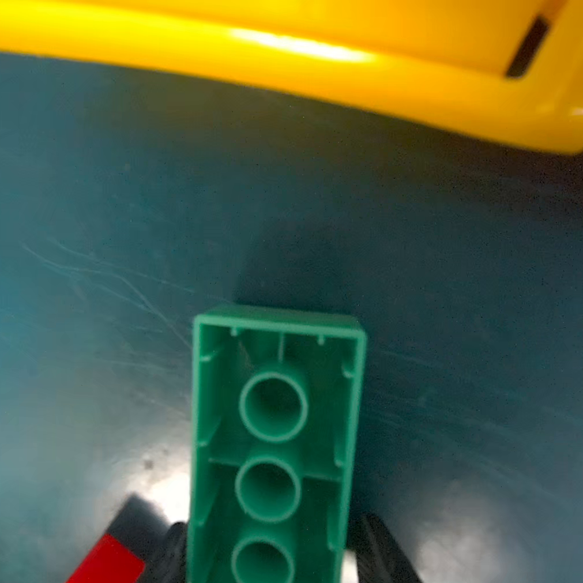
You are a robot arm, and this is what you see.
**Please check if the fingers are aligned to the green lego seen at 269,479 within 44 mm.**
Yes

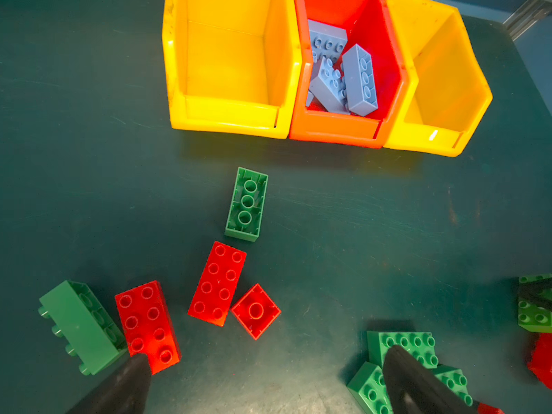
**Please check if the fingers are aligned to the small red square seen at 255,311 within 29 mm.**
No

